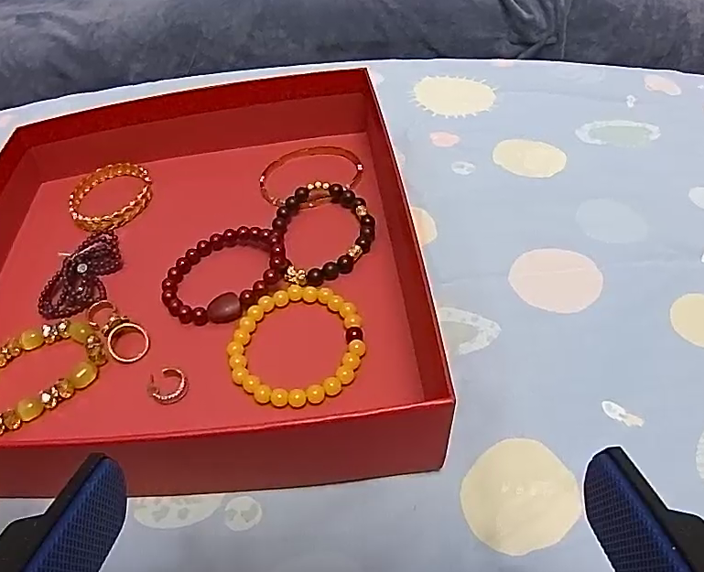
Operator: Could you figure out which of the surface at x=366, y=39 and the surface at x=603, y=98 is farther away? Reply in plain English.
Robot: The surface at x=366, y=39 lies farther out.
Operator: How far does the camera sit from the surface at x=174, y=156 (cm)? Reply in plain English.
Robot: It's 36.2 centimetres away.
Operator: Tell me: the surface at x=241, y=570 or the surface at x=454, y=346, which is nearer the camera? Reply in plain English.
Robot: the surface at x=241, y=570
